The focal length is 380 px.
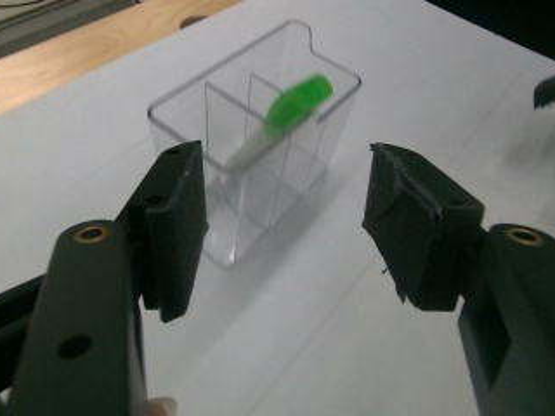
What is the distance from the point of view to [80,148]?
290 mm

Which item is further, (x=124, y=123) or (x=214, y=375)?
(x=124, y=123)

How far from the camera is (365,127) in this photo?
0.347 m

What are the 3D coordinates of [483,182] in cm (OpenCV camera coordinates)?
(17.5, -2.1, 32.7)

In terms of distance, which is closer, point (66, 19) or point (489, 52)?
point (489, 52)

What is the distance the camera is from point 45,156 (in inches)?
11.08

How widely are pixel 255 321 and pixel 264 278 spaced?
3.0 centimetres

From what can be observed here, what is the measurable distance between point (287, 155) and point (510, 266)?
143 mm

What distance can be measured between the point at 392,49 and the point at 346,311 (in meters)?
0.320

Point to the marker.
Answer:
(285, 117)

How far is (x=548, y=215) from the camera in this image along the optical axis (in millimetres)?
316

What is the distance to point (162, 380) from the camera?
0.206m

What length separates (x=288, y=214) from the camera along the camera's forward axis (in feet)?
0.921

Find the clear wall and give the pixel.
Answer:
(181,122)

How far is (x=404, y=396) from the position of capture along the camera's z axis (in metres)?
0.219

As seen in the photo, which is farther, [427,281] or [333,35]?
[333,35]

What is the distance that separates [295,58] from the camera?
26.2 cm

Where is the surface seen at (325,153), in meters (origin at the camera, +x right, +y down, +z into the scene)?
(0.034, -0.040, 0.275)

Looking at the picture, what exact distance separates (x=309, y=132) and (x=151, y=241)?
147mm
